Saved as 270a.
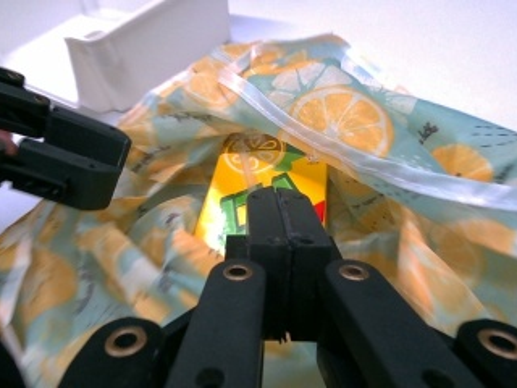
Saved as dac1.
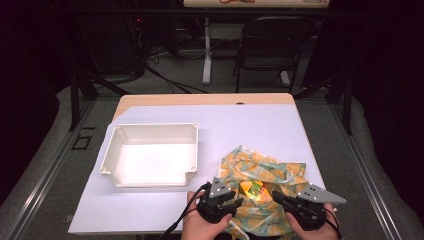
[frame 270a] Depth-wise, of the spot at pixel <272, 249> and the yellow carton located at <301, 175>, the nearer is the spot at pixel <272, 249>.
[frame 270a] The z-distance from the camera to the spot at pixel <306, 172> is 7.8 inches.
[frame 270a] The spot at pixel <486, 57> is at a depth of 12.4 inches.
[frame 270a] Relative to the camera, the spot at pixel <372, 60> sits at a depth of 13.2 inches.
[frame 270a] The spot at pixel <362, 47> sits 13.8 inches from the camera.
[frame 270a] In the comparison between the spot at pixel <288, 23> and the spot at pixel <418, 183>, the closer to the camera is the spot at pixel <418, 183>.
